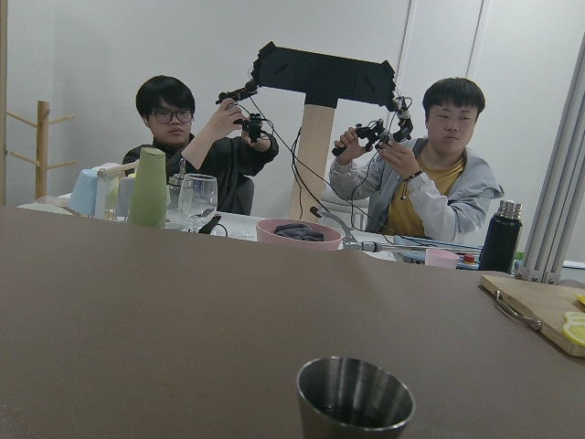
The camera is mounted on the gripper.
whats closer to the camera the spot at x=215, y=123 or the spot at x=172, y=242 the spot at x=172, y=242
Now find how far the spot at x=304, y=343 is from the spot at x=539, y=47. 284.6 cm
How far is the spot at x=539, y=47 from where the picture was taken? 256.2 cm
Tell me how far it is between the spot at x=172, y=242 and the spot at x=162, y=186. 17.2 cm
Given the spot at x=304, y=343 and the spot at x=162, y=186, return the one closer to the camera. the spot at x=304, y=343
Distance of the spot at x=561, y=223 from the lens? 75.4 cm
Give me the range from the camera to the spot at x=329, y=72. 128.9 cm
